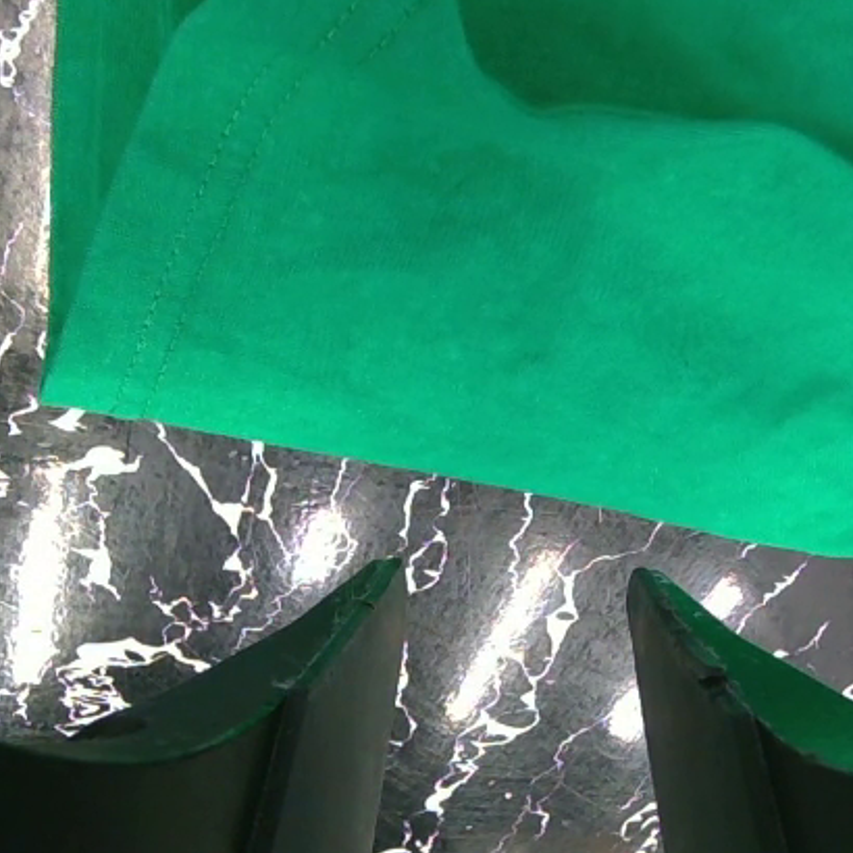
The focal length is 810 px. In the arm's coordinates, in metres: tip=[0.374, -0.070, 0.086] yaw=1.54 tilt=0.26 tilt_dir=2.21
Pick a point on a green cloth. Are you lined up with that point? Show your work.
Green cloth: at (795, 259)
Spot straight below the gripper: (470, 404)
Gap right in the image ≈ 0.073 m
Gap up in the image ≈ 0.033 m
Image right, in the arm's axes = (cos(yaw), sin(yaw)) = (cos(1.54), sin(1.54)) = (0.031, 1.000)
Image up, in the arm's axes = (-sin(yaw), cos(yaw)) = (-1.000, 0.031)
Move = gap right × image right + gap up × image up = 0.073 × (0.031, 1.000) + 0.033 × (-1.000, 0.031) = (-0.031, 0.074) m
Goal = tip + move = (0.374, -0.070) + (-0.031, 0.074) = (0.343, 0.004) m
Distance to move = √((-0.031)² + 0.074²) = 0.080 m
Lined up (within 0.02 m)? 0.080 ≥ 0.02, so no
